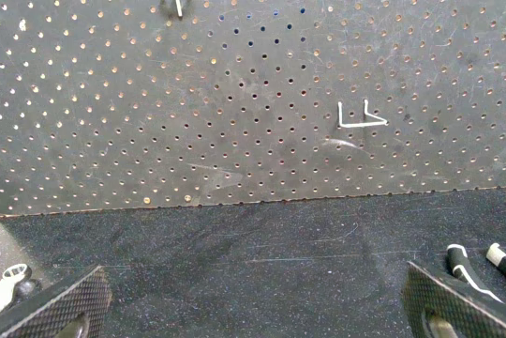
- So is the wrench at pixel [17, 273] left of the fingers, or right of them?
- Left.
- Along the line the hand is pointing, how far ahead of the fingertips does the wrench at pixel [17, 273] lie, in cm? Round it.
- Approximately 14cm.
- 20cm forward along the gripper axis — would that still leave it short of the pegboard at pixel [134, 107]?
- Yes.
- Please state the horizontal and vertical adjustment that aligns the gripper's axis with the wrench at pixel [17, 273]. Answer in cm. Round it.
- 24cm to the left, 16cm down.
